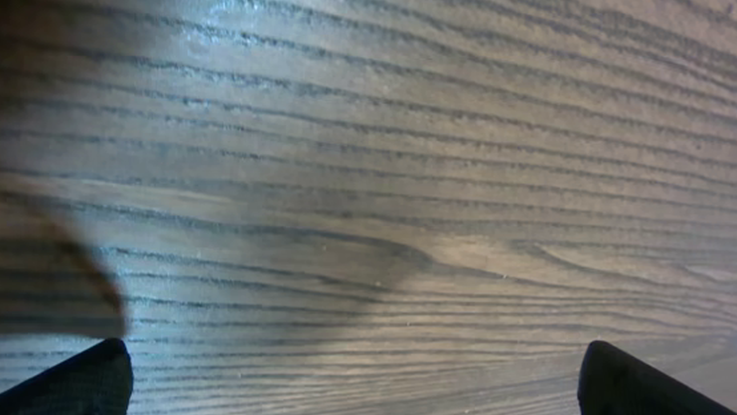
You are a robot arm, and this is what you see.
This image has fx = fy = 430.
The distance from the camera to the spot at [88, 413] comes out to 8 centimeters.
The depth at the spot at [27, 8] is 7 centimeters.
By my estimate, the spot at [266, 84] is 9 centimeters from the camera.
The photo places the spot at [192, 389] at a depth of 11 centimeters.
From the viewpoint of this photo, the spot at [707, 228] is 23 centimeters away.
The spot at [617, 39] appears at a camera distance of 14 centimeters.
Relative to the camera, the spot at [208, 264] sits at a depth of 10 centimeters.
